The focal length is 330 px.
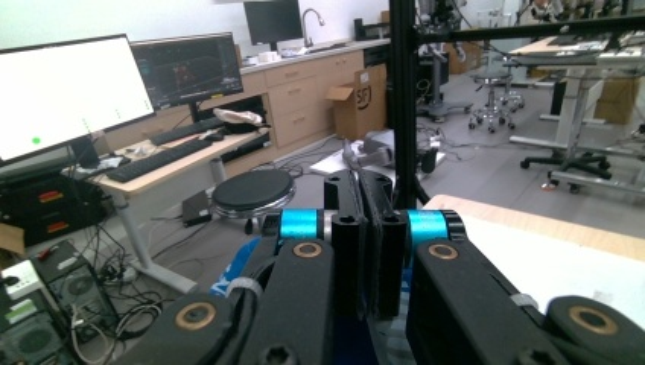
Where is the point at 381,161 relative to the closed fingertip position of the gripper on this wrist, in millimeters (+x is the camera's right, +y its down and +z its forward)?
(415, -157, 2306)

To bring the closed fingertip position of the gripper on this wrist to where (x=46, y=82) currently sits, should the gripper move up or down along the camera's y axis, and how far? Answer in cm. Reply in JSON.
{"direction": "up", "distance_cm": 37.5}

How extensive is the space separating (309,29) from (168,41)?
2.169 m

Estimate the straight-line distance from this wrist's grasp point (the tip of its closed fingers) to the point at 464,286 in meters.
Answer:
0.057

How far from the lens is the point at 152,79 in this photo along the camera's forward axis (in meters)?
1.570

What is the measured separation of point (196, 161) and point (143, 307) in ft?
2.368

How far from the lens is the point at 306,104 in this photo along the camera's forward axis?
3154mm

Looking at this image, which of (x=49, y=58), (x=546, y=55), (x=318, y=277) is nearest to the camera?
(x=318, y=277)

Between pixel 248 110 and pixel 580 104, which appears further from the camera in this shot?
pixel 248 110

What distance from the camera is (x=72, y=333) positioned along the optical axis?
118.6cm

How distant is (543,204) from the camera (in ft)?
6.195

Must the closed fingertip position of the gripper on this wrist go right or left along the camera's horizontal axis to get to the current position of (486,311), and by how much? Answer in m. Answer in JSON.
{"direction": "right", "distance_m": 0.017}

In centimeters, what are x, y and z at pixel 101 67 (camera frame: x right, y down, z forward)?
(-91.1, -47.2, 134.6)

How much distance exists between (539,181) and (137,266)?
8.040 ft

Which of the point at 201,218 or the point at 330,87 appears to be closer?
the point at 201,218

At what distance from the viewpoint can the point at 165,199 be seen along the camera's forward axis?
1841 mm

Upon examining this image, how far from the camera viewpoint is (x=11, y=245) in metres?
1.814

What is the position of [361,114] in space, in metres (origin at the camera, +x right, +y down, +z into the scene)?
(0.361, -0.637, 3.112)

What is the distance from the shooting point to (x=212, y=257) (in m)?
1.803

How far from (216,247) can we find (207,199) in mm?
563

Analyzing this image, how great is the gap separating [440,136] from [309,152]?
47.82 inches

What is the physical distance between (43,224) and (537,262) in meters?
2.705

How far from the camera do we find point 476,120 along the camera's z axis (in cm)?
329.2

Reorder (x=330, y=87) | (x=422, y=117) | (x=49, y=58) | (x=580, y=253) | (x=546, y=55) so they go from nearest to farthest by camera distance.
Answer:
(x=580, y=253) → (x=49, y=58) → (x=546, y=55) → (x=330, y=87) → (x=422, y=117)

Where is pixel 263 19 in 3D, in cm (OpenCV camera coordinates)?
(-53.7, -148.9, 299.4)

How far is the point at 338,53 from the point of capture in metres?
3.300

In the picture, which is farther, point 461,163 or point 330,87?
point 330,87
